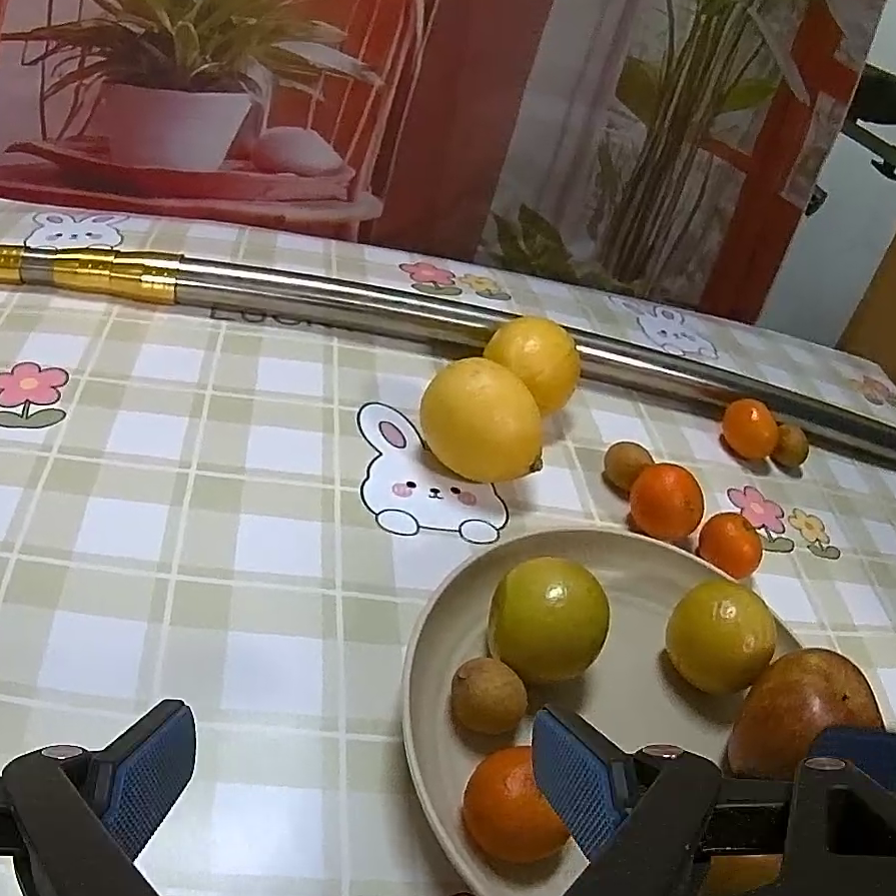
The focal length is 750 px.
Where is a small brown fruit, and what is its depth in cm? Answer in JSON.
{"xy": [488, 699], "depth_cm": 24.6}
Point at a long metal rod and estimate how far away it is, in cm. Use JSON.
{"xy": [121, 274], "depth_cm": 41.2}
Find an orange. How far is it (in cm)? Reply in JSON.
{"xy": [511, 821], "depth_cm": 21.3}
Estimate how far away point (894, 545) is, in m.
0.42
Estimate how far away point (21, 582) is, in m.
0.27
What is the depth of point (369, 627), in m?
0.29
